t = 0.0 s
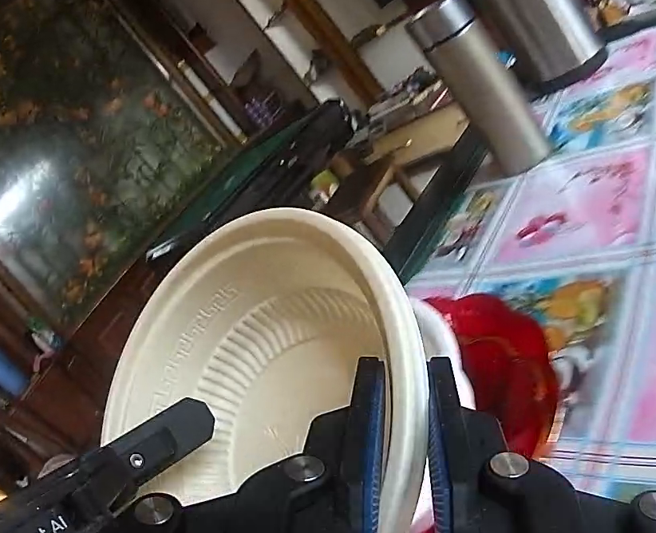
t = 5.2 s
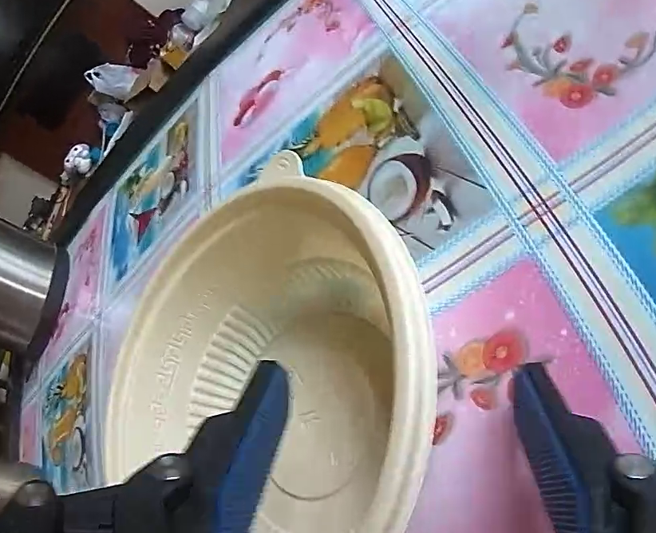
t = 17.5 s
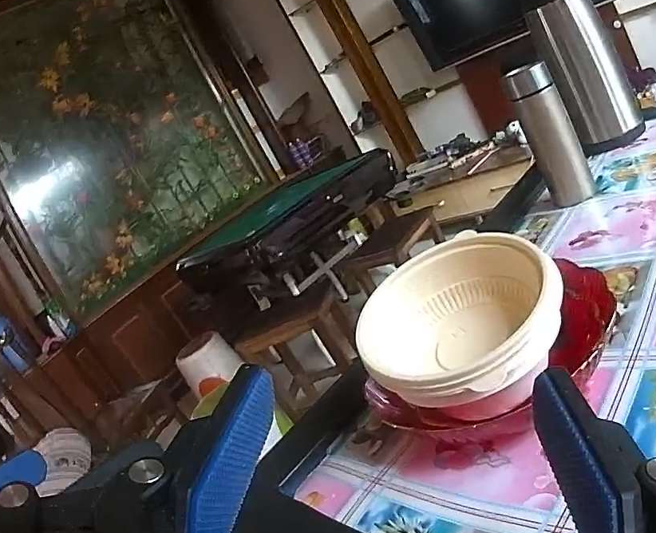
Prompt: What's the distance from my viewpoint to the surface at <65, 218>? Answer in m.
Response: 2.77

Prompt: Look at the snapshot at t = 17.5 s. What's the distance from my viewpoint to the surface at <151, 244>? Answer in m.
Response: 3.12

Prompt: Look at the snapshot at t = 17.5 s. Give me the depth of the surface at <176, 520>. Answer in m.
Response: 0.07

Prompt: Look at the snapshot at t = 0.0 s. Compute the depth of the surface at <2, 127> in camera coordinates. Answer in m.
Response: 2.50

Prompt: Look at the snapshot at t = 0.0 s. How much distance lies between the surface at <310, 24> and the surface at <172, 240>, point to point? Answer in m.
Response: 1.75

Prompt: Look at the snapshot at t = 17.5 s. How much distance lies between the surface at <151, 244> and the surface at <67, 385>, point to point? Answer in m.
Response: 1.11

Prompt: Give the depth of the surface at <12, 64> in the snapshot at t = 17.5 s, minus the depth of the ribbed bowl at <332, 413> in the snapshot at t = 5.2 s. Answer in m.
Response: 2.34

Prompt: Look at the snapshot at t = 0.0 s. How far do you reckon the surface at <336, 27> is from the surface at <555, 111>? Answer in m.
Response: 2.77

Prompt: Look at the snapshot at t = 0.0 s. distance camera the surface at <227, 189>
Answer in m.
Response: 1.96

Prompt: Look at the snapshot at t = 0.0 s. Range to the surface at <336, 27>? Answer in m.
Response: 2.91

